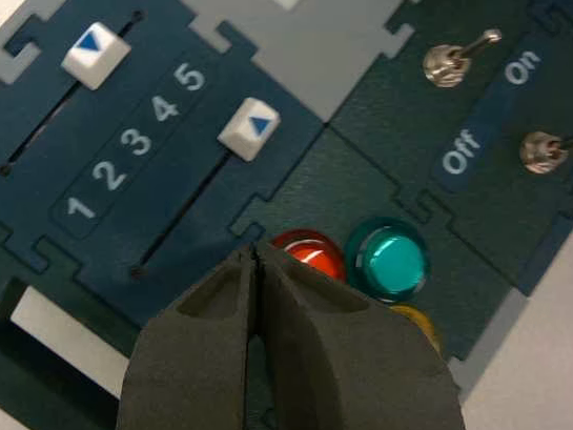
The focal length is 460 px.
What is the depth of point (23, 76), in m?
0.155
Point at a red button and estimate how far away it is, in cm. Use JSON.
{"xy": [311, 248], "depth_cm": 16.1}
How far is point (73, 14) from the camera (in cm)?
15.9
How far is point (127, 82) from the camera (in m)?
0.160
